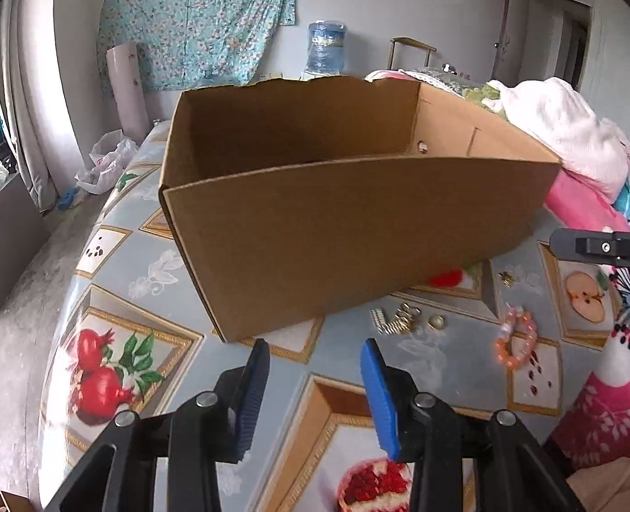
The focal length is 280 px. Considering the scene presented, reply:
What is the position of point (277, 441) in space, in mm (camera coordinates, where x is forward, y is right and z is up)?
(127, -20, -100)

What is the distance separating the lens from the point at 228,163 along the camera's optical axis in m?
0.33

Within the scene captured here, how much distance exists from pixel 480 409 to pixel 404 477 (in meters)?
0.07

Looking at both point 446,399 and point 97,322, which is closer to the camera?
point 446,399

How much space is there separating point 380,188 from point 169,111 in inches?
82.98

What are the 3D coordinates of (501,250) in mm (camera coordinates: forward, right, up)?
(232, 183, 10)

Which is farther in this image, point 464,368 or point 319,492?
point 464,368

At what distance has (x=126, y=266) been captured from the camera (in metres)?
0.21

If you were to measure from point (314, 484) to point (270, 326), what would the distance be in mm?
99

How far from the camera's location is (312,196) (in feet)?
0.36

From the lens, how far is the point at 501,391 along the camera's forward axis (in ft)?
0.47

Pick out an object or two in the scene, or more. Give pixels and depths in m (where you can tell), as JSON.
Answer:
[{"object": "ring", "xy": [436, 322]}, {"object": "fruit-patterned tablecloth", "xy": [138, 288], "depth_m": 0.196}, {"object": "open cardboard box", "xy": [334, 229], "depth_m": 0.128}]

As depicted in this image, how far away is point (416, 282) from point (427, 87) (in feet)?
0.91

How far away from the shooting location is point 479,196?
0.15 metres

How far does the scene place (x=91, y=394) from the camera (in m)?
0.13

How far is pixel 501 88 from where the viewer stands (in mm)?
483

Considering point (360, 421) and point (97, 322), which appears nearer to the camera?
point (360, 421)

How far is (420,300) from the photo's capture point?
0.649 feet
